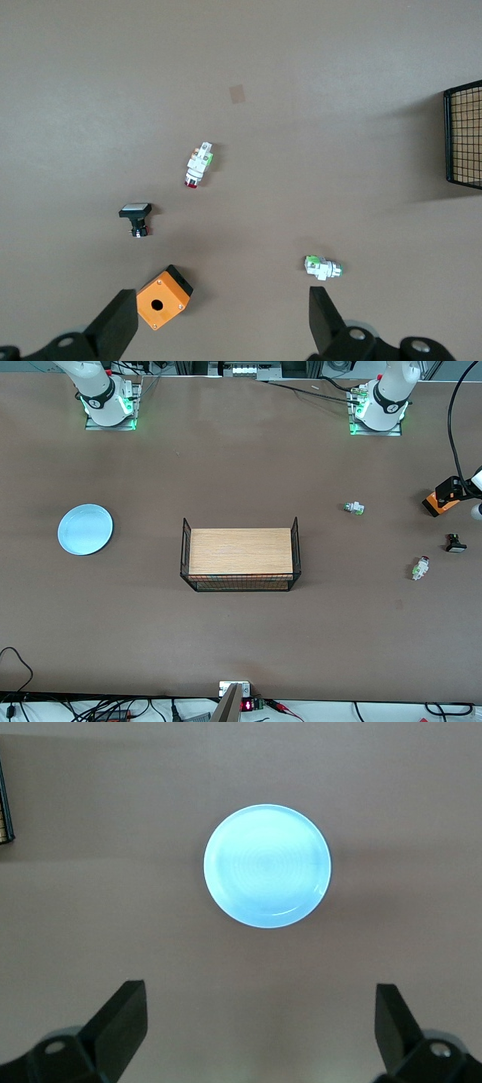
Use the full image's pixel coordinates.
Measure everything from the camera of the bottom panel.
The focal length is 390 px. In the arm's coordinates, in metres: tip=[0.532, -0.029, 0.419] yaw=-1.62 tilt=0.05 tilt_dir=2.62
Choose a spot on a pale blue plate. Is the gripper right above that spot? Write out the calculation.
Pale blue plate: at (267, 865)
Where the gripper would land: (286, 847)
Gap right in the picture ≈ -0.029 m
Gap up in the picture ≈ -0.028 m
Picture right, in the arm's axes = (cos(yaw), sin(yaw)) = (cos(-1.62), sin(-1.62)) = (-0.049, -0.999)
Picture up, in the arm's axes = (-sin(yaw), cos(yaw)) = (0.999, -0.049)
Move = gap right × picture right + gap up × picture up = -0.029 × (-0.049, -0.999) + (-0.028) × (0.999, -0.049) = (-0.027, 0.030) m
Target = tip + move = (0.532, -0.029) + (-0.027, 0.030) = (0.505, 0.001) m
Length of the move = √((-0.027)² + 0.030²) = 0.040 m
Lined up (within 0.02 m)? 0.040 ≥ 0.02, so no
